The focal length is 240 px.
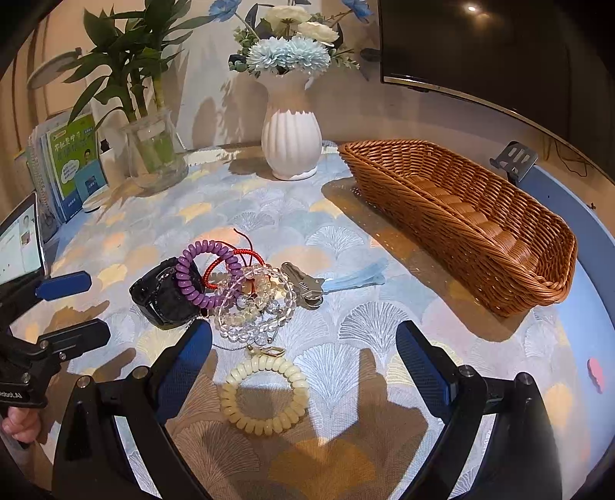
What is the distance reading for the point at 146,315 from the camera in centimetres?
16.3

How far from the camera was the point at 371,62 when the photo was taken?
0.311 m

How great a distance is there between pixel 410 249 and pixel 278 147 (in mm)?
227

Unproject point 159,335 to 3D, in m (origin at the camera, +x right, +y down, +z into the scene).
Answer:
(-0.123, 0.066, 0.162)

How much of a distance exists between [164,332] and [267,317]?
92mm

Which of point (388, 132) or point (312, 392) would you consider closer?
point (312, 392)

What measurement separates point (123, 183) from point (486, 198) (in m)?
0.751

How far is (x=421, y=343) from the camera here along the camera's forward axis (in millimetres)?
86

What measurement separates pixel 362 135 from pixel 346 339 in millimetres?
403

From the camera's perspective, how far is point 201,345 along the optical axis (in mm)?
99

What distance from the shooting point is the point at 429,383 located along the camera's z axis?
2.81 inches

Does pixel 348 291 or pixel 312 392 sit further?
pixel 348 291

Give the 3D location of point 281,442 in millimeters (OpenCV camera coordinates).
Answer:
(-14, 109, 106)

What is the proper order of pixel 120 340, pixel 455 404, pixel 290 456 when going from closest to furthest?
pixel 455 404
pixel 290 456
pixel 120 340

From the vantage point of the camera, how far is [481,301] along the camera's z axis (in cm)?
16.5

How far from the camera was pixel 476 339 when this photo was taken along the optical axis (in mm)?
141

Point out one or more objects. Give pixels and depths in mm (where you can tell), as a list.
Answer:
- woven basket [481, 238]: 130 mm
- blue tassel [327, 283]
- green plant [154, 154]: 352 mm
- screen [20, 242]
- cream coil bracelet [265, 395]
- phone stand [513, 159]

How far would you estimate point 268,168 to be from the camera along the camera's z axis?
402 mm
